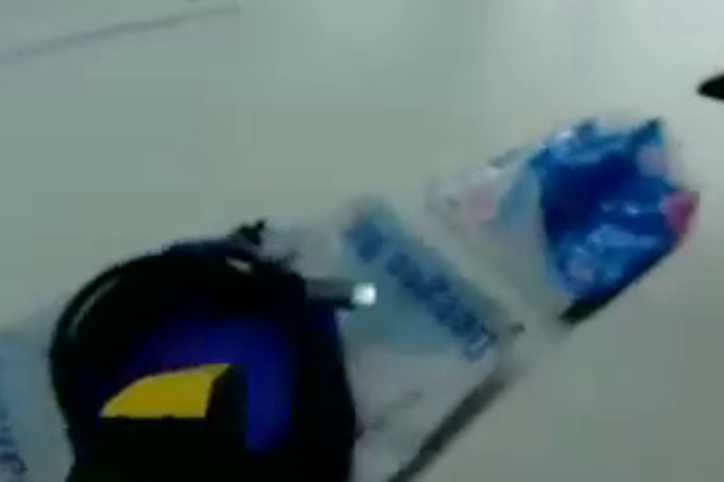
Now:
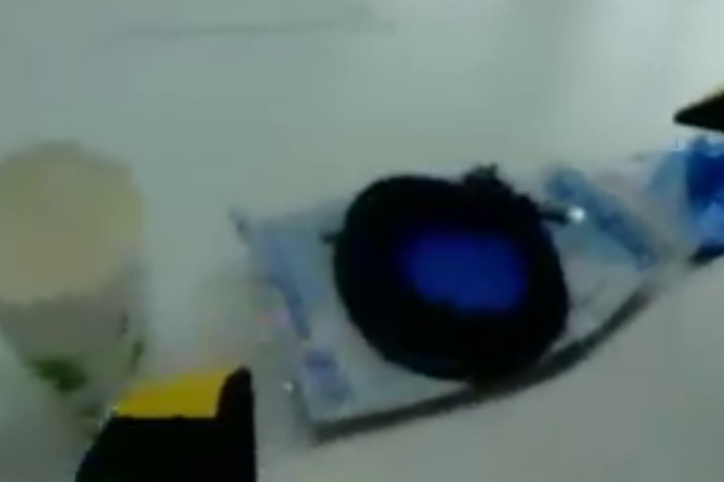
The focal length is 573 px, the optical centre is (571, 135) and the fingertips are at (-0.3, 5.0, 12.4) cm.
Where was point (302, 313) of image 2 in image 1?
[22, 469]
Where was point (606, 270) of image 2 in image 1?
[419, 366]
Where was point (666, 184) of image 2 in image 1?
[517, 214]
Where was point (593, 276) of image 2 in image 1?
[398, 379]
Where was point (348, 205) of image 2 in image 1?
[64, 310]
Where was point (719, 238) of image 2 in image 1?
[606, 275]
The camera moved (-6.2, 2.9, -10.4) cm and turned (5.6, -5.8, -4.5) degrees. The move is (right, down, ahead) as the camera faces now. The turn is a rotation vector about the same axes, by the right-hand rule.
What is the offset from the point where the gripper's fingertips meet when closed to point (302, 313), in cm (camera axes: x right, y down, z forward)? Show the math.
Same point in image 1: (22, 469)
Lens distortion: too large to triangulate
Estimated depth ≈ 19.9 cm
Right of the camera ≈ -10.5 cm
Down from the camera ≈ 7.0 cm
Offset = (right, down, depth) − fingertips = (-10.5, 7.0, 19.9) − (-0.3, 5.0, 12.4) = (-10.2, 2.0, 7.5) cm
Between the fingers? no
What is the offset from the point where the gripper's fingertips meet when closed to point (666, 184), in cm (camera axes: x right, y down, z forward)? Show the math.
Same point in image 1: (517, 214)
Lens distortion: small
With the camera's turn undone = (517, 214) rotated by (-5.6, 5.8, 4.5) degrees = (566, 269)
Parallax in x = 566 − 666 = -100 px
Pixels from centre = 566 − 571 = -5 px
Depth = (focal length × move right − pixels from centre × move ahead) ÷ parallax = (573 × (-6.2) − (-5) × (-10.4)) ÷ (-100) = (-3552.6 − 52) ÷ (-100) = -3604.6 ÷ (-100) = 36.0 cm
Right of the camera = (x − centre x) × depth ÷ focal length = (666 − 571) × 36.0 ÷ 573 = 6.0 cm
Down from the camera = (y − centre y) × depth ÷ focal length = (184 − 135) × 36.0 ÷ 573 = 3.1 cm
Offset = (right, down, depth) − fingertips = (6.0, 3.1, 36.0) − (-0.3, 5.0, 12.4) = (6.3, -1.9, 23.6) cm
Between the fingers? no
